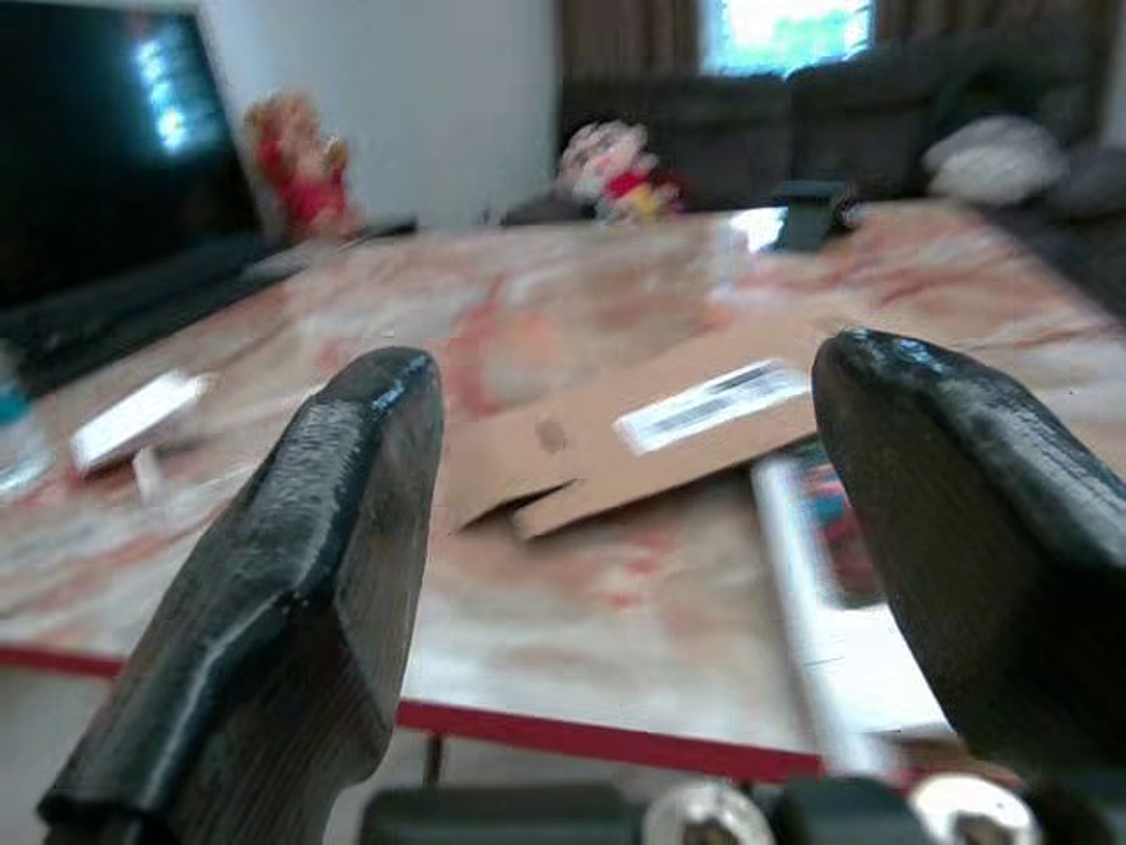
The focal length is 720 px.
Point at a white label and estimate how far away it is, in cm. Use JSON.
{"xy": [760, 386], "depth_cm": 38.9}
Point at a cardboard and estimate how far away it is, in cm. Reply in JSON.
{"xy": [569, 453], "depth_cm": 37.9}
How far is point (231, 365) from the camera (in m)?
0.667
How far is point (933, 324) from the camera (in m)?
0.534
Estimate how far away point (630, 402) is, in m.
0.414
